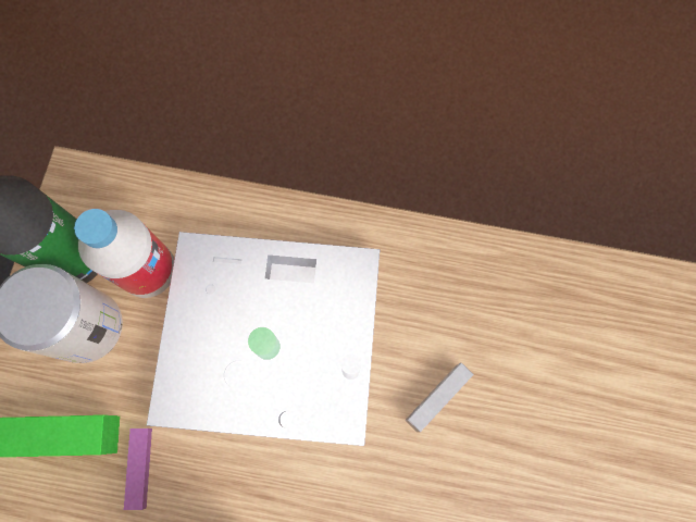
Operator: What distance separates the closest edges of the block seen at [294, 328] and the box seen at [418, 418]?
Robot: Approximately 3.8 centimetres.
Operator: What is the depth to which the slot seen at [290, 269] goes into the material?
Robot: Approximately 3.4 centimetres.
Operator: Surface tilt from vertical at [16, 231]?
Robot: Approximately 25°.
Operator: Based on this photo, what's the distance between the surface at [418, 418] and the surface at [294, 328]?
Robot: Approximately 14.1 centimetres.
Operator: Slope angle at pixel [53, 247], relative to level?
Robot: Approximately 90°.
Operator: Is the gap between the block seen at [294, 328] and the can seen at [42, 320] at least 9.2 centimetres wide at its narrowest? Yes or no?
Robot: No.
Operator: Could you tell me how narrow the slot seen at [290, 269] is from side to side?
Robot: Approximately 2.4 centimetres.
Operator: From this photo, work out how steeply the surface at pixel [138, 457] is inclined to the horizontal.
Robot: Approximately 0°.
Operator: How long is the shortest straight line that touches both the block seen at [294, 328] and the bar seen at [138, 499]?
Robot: Approximately 0.7 centimetres.
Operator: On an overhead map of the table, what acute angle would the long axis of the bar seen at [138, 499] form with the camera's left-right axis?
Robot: Approximately 89°.
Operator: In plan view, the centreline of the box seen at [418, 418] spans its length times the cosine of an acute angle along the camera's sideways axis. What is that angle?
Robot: Approximately 45°.
